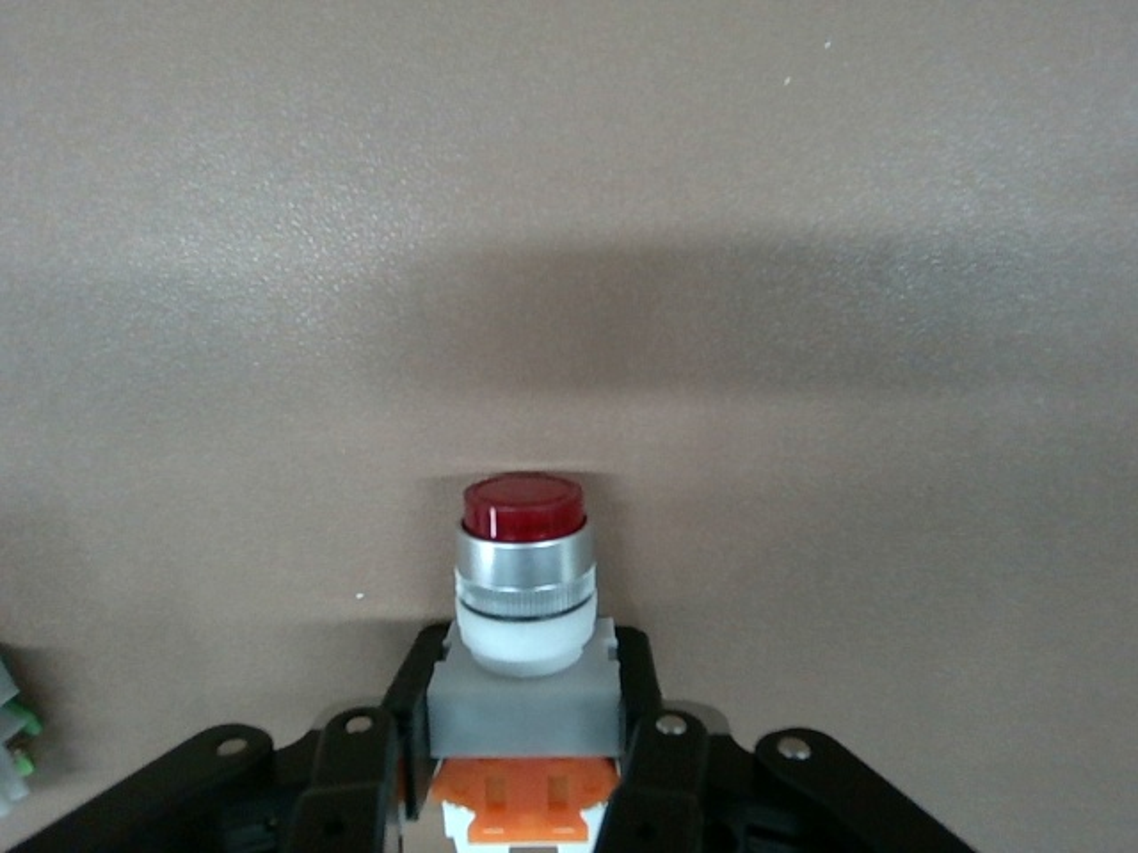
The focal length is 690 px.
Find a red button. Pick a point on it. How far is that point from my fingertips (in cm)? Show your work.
Where the fingertips would meet: pixel (531, 694), depth ≈ 16.4 cm
Red button: pixel (521, 507), depth ≈ 12.6 cm
Ahead = object depth - fingertip depth = 12.6 - 16.4 = -3.8 cm
Right of the fingertips ≈ 0.1 cm
Down from the fingertips ≈ -4.9 cm
Straight-line distance = √(ahead² + right² + down²) = √((-3.8)² + 0.1² + (-4.9)²) = 6.2 cm
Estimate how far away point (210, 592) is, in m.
0.153
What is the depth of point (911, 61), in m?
0.132
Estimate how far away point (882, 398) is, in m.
0.147
